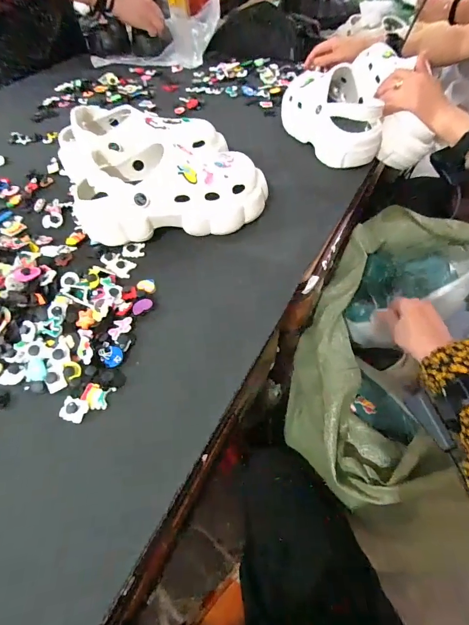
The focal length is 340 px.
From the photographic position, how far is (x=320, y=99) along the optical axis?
1.915 feet

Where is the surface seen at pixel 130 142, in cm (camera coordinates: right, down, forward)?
(-16.3, -26.6, 53.7)

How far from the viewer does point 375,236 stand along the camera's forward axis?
0.62 m

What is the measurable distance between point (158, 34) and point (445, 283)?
3.181ft

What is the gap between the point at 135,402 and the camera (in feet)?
1.22

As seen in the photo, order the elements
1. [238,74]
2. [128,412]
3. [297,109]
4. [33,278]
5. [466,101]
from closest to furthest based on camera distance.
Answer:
[128,412], [33,278], [297,109], [238,74], [466,101]

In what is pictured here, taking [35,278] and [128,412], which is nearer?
[128,412]

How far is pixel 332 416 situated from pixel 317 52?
816mm

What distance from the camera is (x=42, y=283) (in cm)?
43.1

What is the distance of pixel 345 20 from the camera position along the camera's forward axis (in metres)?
1.15

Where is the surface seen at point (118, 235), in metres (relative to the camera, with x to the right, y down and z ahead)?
(-0.159, -0.106, 0.470)

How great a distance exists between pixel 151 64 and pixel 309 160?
65.0cm

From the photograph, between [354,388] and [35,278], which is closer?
[35,278]

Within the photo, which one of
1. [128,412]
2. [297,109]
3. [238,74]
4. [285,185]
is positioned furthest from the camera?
[238,74]

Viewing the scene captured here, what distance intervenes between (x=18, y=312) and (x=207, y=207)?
271 mm

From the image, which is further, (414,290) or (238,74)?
(238,74)

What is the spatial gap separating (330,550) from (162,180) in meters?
0.58

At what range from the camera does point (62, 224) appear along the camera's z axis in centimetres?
53.6

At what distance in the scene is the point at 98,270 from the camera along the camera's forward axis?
445mm

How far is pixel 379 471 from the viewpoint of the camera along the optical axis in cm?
50.0

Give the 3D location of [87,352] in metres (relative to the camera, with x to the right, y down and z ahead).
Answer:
(-0.160, 0.043, 0.371)

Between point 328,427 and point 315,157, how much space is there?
1.510ft

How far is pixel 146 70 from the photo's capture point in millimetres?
938
